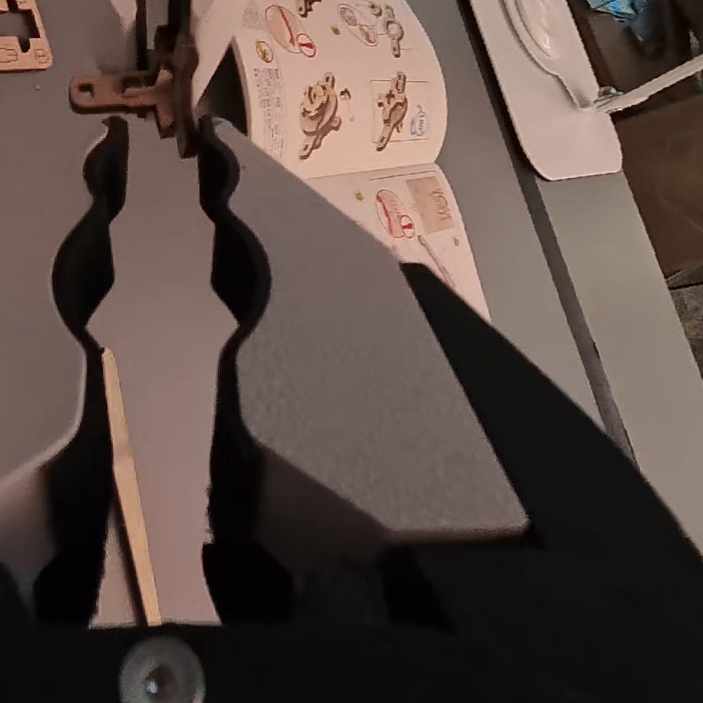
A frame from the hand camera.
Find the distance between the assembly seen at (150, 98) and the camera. about 129 millimeters
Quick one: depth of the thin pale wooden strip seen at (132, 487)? about 199 millimeters
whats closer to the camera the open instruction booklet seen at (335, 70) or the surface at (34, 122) the surface at (34, 122)
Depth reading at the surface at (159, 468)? about 211 millimeters
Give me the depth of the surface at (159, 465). about 211 millimeters
